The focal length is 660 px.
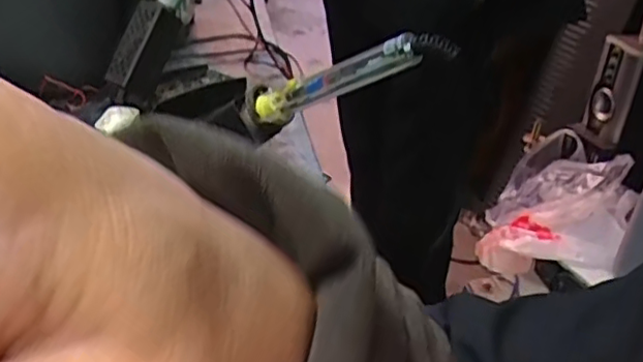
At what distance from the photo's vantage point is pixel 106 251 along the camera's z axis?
0.303ft

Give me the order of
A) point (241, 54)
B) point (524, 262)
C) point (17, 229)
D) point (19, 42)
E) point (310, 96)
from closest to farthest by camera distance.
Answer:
point (17, 229) → point (310, 96) → point (19, 42) → point (241, 54) → point (524, 262)

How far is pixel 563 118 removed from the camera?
7.031 feet

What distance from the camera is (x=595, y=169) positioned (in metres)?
1.547

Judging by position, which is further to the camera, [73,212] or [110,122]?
[110,122]

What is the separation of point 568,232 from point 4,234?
1595mm

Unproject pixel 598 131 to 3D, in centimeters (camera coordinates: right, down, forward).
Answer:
(75.5, -13.4, 180.5)

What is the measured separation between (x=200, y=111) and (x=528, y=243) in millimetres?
989

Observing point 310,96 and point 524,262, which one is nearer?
point 310,96

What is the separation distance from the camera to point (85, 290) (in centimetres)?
9.1

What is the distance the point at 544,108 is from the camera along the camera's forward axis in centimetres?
194.1

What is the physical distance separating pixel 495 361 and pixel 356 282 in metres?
0.178

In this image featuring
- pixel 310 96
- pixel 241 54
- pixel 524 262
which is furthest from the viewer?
pixel 524 262

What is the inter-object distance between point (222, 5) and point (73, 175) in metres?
1.059

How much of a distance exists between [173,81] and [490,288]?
0.928 metres

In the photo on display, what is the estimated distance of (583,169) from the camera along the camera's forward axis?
1.568 m

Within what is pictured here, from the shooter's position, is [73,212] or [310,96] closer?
[73,212]

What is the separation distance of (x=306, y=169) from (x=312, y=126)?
83.8 cm

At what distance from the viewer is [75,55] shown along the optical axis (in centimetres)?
75.8

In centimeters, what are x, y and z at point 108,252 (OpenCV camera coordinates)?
(-3.0, 1.0, 9.2)

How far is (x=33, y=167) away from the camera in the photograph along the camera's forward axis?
0.089 meters

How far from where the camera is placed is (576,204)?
1.546 metres

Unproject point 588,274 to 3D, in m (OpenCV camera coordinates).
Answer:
(0.601, 0.210, 1.486)
